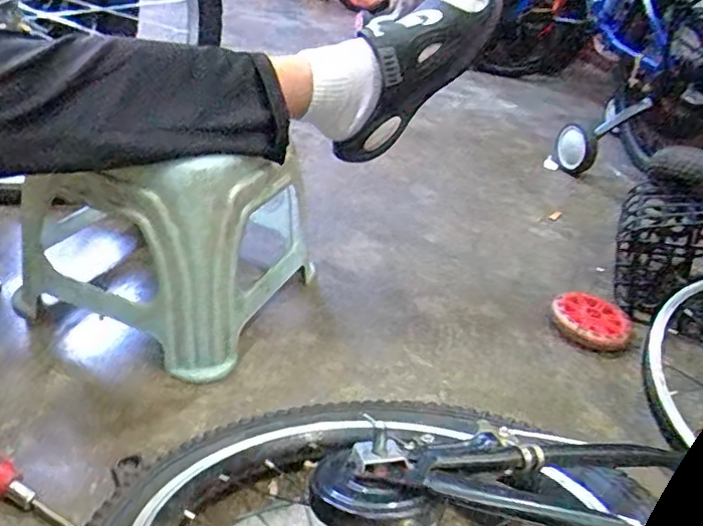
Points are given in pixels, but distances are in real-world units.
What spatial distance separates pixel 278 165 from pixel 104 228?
0.34 m

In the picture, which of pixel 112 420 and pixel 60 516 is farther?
pixel 112 420

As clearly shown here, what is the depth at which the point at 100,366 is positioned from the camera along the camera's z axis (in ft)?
2.09

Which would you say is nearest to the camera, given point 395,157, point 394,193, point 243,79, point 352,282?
point 243,79

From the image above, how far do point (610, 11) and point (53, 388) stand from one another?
4.844 feet

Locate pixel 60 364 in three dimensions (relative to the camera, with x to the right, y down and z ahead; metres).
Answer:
(-0.302, 0.106, 0.625)

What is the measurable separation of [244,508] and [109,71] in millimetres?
398

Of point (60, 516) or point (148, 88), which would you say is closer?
point (60, 516)

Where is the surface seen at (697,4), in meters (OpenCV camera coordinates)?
(0.792, -0.592, 1.378)

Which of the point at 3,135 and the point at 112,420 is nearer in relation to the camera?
the point at 3,135

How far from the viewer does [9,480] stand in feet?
1.58

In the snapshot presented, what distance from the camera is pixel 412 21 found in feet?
2.39

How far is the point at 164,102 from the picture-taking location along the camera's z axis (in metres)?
0.57

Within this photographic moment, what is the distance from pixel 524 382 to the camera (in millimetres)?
706

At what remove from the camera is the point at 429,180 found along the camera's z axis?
1215 mm

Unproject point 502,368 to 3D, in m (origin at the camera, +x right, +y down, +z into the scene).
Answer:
(0.181, 0.127, 0.719)

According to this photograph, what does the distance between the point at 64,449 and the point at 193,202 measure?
0.816 feet

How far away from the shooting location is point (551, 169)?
1332mm

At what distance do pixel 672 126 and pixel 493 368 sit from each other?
1.03 meters

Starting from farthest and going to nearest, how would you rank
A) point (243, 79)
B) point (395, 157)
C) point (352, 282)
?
point (395, 157), point (352, 282), point (243, 79)

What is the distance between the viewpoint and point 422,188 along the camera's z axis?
1178 millimetres

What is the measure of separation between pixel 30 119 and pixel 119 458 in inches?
11.63

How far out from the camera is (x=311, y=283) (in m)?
0.81
